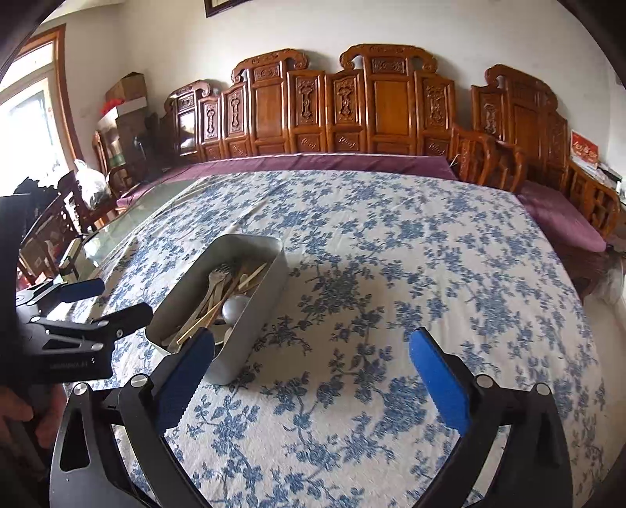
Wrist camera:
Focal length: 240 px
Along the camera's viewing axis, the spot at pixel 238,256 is 384 millimetres out.
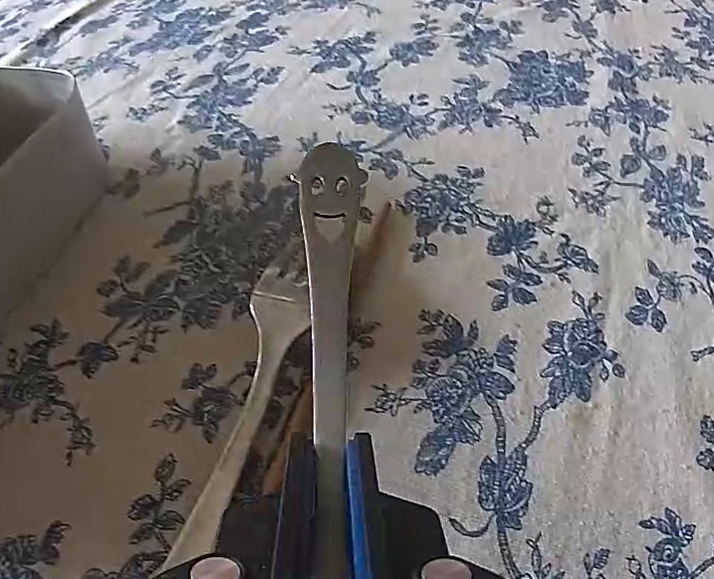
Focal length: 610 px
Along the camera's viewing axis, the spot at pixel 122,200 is 262 millimetres out.
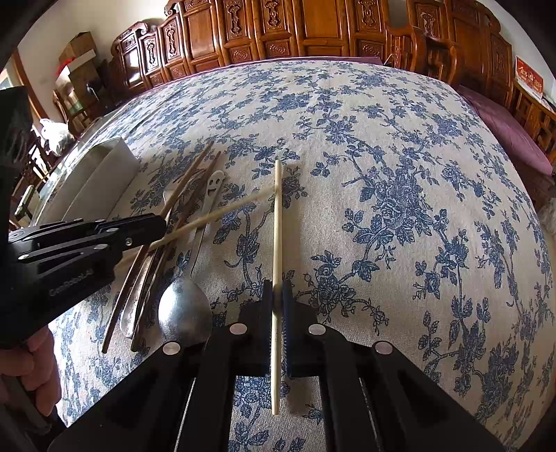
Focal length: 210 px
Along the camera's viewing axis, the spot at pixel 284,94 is 283 millimetres out.
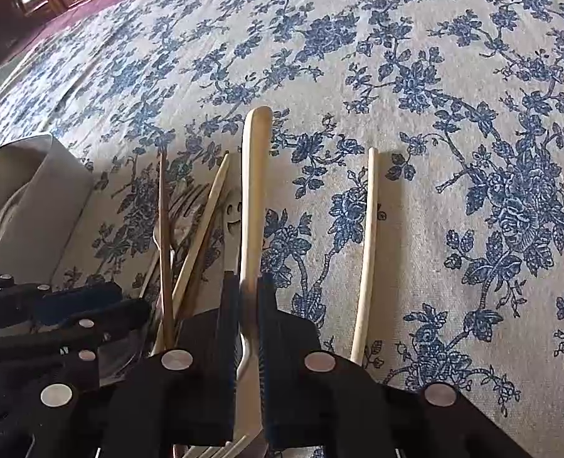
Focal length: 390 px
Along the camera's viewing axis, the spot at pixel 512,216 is 168 millimetres out.
